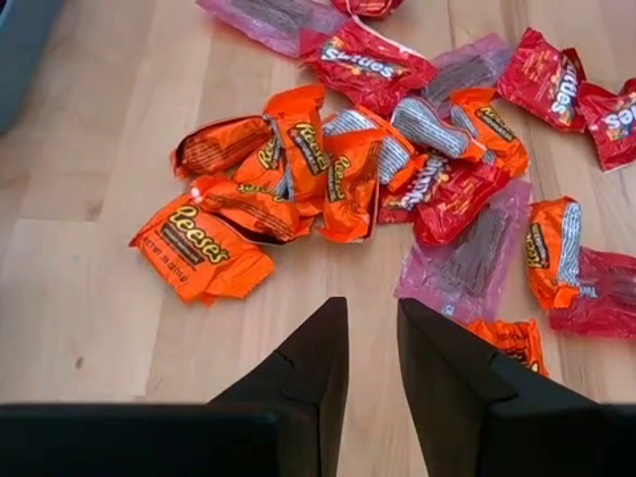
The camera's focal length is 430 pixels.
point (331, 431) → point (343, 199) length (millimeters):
192
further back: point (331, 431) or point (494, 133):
point (494, 133)
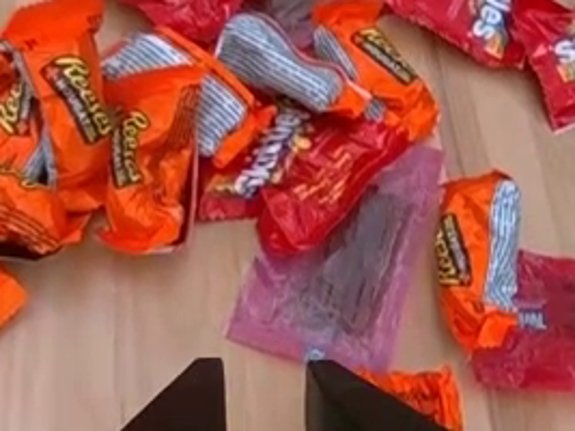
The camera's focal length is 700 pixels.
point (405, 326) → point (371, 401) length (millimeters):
191
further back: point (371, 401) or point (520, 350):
point (520, 350)
